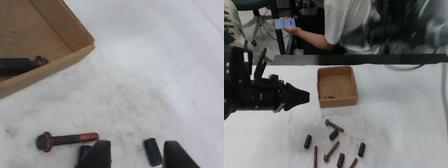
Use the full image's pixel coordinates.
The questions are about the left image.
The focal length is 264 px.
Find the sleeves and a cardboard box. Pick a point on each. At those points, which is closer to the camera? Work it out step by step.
Sleeves: pixel (152, 152), depth ≈ 34.5 cm
Cardboard box: pixel (42, 69), depth ≈ 27.3 cm
Depths: 27.3 < 34.5
Answer: cardboard box
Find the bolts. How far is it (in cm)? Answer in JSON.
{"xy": [66, 140], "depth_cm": 28.2}
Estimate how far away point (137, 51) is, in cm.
46.7
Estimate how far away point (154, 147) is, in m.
0.350
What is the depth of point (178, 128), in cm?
42.2
